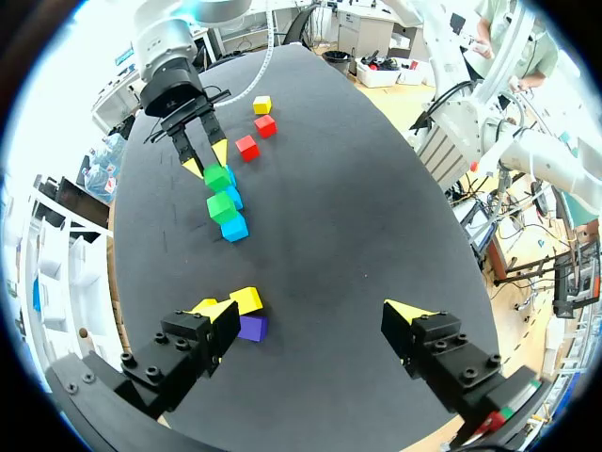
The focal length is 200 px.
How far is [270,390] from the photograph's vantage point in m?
0.216

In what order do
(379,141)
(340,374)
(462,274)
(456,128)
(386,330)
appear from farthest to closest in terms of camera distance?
(456,128) → (379,141) → (462,274) → (340,374) → (386,330)

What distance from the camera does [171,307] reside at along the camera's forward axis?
0.254m

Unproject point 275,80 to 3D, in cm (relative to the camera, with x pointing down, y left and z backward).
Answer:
(-40.1, 9.4, -41.3)

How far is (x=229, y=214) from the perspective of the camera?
0.249 meters

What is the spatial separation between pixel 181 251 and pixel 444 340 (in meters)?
0.353

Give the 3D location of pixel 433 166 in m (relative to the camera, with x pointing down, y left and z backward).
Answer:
(-0.225, -0.431, -0.572)

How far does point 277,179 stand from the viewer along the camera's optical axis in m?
0.315

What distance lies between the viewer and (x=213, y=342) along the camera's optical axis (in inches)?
2.80

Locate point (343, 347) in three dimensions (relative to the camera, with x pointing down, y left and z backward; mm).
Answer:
(161, -46, -235)

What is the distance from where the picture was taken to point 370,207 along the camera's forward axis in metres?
0.295

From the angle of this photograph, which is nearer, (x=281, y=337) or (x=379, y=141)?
(x=281, y=337)

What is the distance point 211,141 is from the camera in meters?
0.230

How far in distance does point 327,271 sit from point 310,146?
0.219 m

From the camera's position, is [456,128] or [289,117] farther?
[456,128]

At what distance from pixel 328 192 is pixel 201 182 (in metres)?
0.232

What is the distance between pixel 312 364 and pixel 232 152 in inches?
15.12

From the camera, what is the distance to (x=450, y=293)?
0.248 m

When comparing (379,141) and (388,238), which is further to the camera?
(379,141)

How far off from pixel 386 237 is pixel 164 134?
37.4cm

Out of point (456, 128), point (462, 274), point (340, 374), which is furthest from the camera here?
point (456, 128)

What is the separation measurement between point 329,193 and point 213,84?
0.529 meters

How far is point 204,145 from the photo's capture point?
1.145 ft
